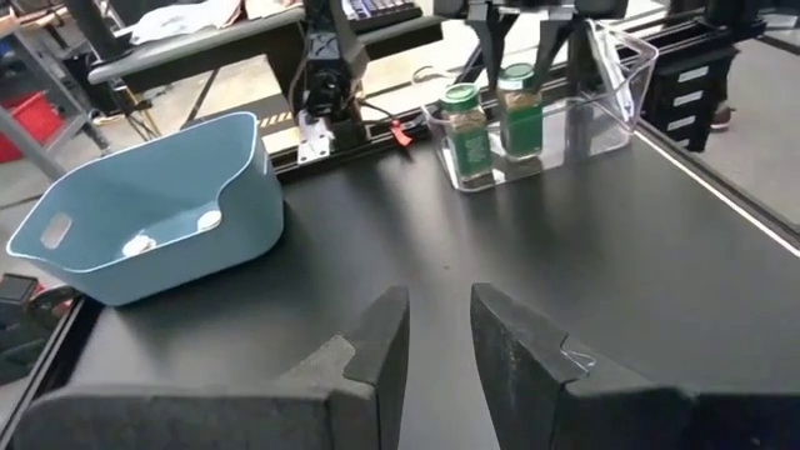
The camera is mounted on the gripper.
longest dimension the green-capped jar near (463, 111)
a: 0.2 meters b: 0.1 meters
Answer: b
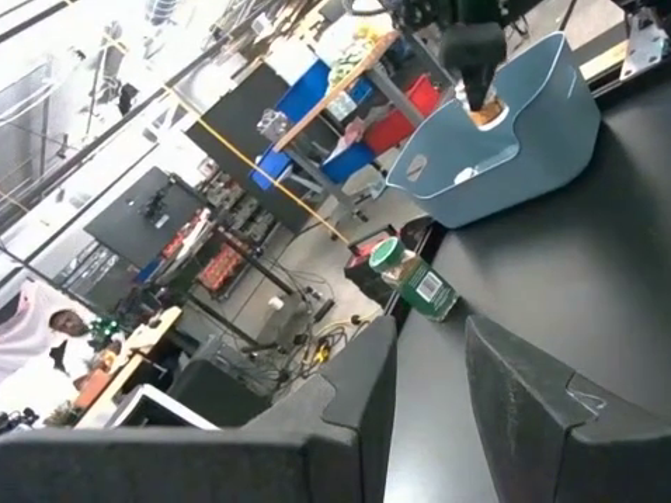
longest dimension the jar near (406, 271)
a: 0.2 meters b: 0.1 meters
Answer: b
